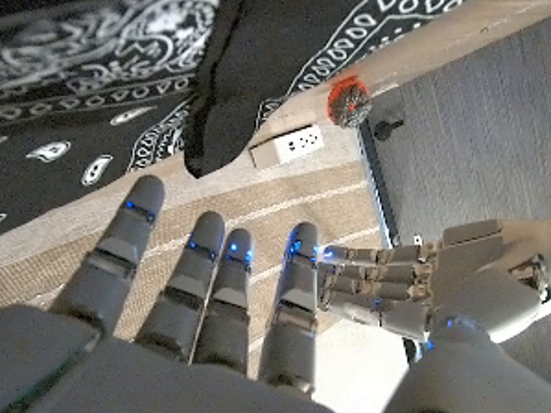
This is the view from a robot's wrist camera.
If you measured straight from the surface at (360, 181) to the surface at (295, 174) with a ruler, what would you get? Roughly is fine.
8 inches
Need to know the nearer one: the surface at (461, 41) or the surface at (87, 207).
the surface at (461, 41)
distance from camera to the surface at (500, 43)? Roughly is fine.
67 inches
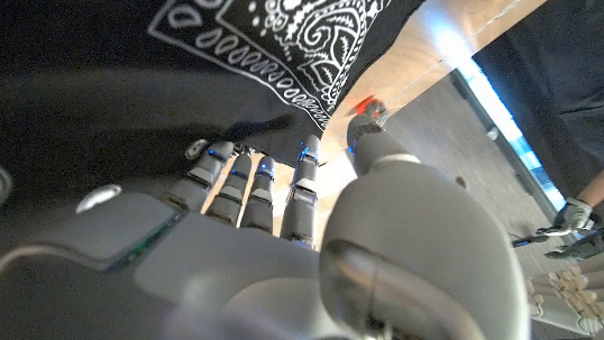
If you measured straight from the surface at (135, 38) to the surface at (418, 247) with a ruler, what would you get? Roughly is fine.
4 inches
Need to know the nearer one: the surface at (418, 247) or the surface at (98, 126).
the surface at (418, 247)
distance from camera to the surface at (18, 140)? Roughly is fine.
3 inches
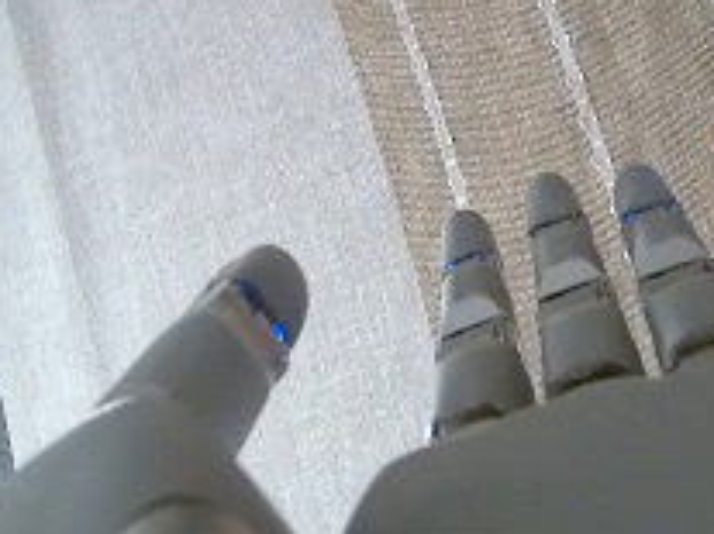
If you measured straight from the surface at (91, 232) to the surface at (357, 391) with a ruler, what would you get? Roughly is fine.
12 inches
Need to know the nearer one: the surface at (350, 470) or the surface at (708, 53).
the surface at (708, 53)
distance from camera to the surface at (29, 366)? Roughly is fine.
31 inches
